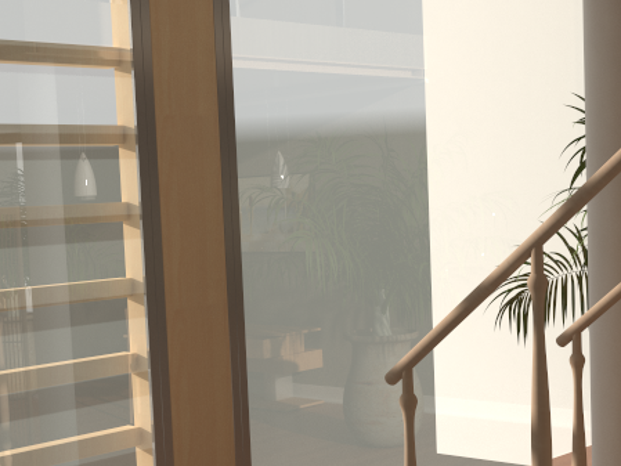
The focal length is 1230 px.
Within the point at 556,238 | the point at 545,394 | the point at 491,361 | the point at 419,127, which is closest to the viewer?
the point at 545,394

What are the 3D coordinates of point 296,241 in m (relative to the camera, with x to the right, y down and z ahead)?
(-0.06, 0.04, 5.65)

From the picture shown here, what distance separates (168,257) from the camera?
16.5 ft

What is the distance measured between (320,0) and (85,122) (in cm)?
155

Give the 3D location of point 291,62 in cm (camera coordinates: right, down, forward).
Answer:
(-9, -77, 564)

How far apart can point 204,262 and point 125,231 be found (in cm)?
45

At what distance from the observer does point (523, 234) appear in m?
7.09

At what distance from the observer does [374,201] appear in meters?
6.08

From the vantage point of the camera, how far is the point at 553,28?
7.34m

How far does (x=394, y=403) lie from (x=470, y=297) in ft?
9.82

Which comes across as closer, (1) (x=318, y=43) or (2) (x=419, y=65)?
(1) (x=318, y=43)

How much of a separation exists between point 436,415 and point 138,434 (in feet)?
6.77

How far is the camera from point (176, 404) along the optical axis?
505cm

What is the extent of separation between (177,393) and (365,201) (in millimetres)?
1510

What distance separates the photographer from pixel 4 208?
4.44 m

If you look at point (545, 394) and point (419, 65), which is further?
point (419, 65)

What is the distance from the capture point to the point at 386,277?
6144 mm

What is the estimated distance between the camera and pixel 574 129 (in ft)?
24.7

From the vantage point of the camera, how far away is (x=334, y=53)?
5.87m

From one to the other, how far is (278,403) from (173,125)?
1.37 metres

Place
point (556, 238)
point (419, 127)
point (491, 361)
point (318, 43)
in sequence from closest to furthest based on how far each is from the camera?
point (318, 43) → point (419, 127) → point (491, 361) → point (556, 238)

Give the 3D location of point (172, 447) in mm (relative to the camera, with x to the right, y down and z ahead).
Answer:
(-574, 891, 5031)
